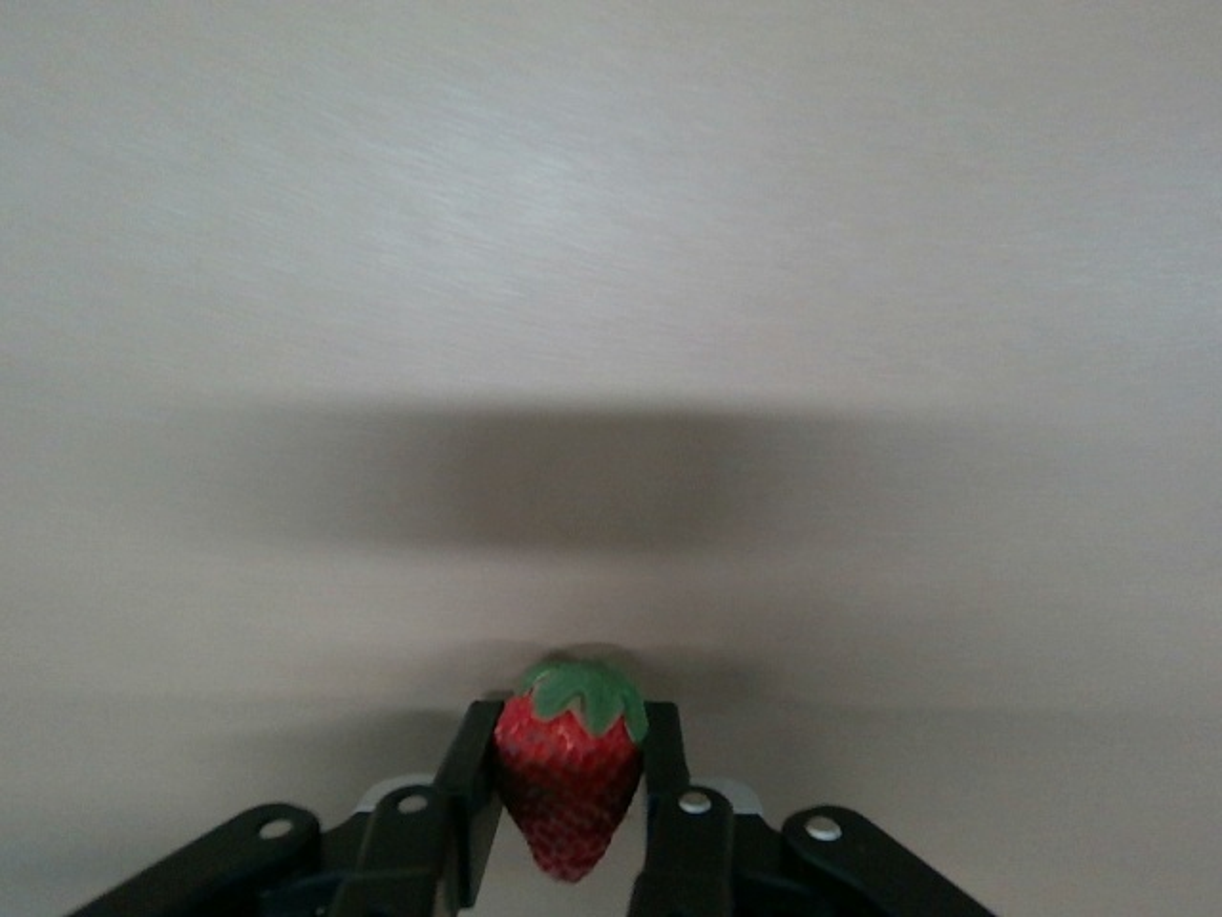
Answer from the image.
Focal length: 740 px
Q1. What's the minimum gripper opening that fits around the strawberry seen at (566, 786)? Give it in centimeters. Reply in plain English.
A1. The real-world width of the strawberry seen at (566, 786) is close to 2.9 centimeters.

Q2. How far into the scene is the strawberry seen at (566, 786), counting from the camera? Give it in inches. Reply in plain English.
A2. The strawberry seen at (566, 786) appears at a camera distance of 5.3 inches.

